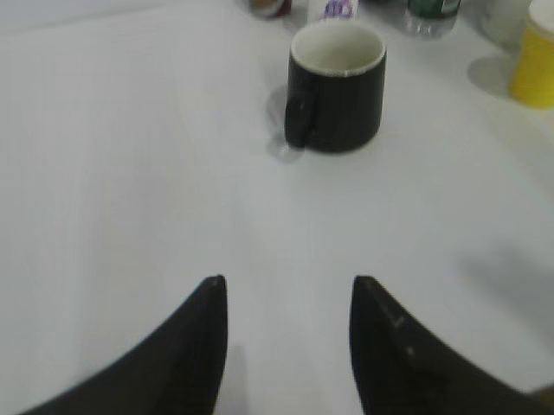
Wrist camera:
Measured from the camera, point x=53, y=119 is 45 cm away.
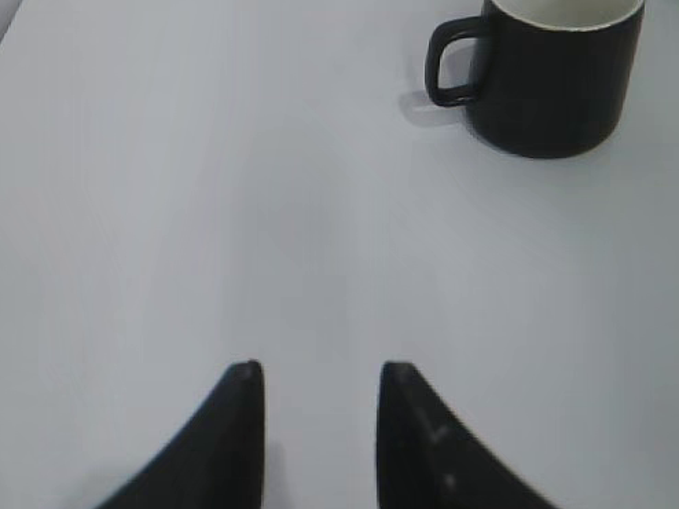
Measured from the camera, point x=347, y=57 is 48 cm away.
